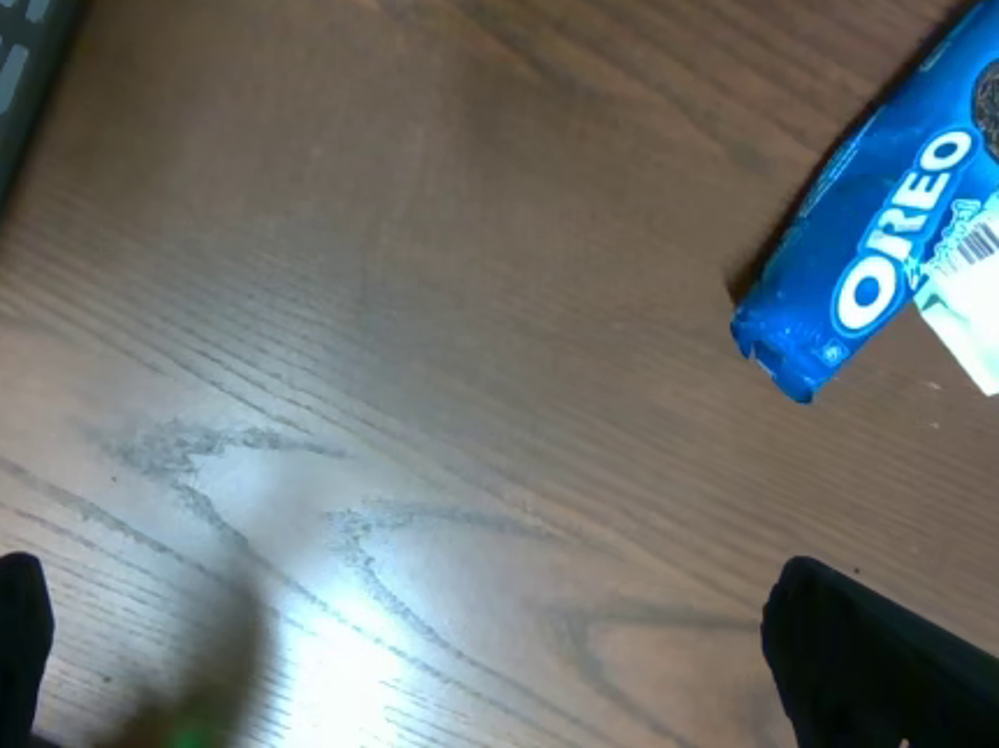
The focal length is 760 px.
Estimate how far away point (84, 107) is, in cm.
32.5
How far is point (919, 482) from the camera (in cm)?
34.0
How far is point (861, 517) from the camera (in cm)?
34.2
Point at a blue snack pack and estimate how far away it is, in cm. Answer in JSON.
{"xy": [902, 188], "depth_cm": 29.5}
